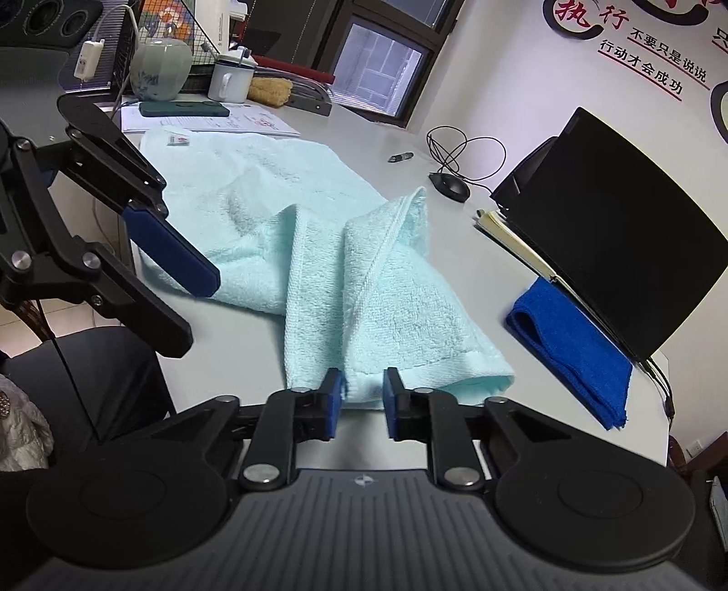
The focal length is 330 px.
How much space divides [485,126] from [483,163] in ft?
0.757

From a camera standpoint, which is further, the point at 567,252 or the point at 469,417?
the point at 567,252

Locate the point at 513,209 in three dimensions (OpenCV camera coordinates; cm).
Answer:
(23.1, -12.8, 46.5)

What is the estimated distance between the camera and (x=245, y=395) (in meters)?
0.157

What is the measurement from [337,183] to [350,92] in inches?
54.76

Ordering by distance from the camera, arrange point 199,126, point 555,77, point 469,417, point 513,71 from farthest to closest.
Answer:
point 513,71 > point 555,77 > point 199,126 > point 469,417

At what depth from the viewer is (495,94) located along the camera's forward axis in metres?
1.594

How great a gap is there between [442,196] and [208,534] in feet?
1.888

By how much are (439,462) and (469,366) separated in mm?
130

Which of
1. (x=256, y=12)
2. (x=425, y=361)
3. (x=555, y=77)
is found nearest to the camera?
(x=425, y=361)

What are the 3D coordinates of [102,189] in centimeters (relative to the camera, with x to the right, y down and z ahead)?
(-12.7, -5.2, 12.6)

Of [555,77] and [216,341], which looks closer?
[216,341]

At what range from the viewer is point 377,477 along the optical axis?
0.055m

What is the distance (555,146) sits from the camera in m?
0.398

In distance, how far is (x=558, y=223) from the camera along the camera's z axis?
41.9 centimetres

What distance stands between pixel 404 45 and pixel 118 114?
61.09 inches

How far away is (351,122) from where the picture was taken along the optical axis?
2.688 feet

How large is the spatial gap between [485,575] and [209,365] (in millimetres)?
162

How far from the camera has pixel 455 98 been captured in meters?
1.741

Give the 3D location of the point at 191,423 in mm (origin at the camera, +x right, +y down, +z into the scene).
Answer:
(-45, 34, 78)

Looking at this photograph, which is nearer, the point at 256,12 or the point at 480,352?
the point at 480,352

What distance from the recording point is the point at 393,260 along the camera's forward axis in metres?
0.202

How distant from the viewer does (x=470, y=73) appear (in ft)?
5.386
